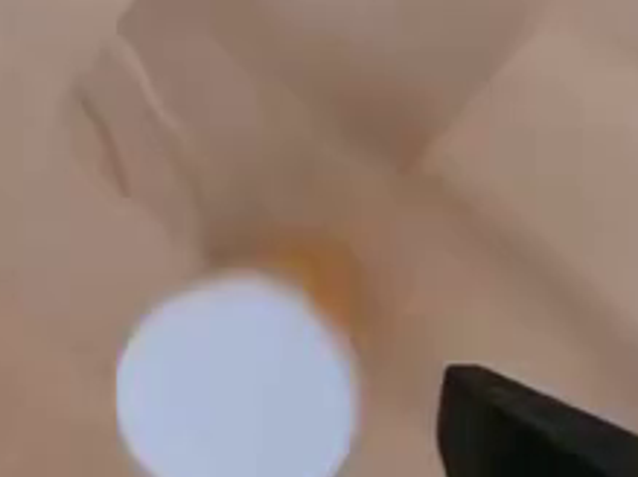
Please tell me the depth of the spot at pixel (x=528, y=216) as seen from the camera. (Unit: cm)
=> ~23.1 cm.
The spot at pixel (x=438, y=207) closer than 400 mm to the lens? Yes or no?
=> Yes.
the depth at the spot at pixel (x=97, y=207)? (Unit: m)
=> ~0.240 m.
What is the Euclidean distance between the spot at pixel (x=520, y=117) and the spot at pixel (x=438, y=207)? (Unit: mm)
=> ~27 mm.
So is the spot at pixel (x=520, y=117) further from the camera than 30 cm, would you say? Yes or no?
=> No.
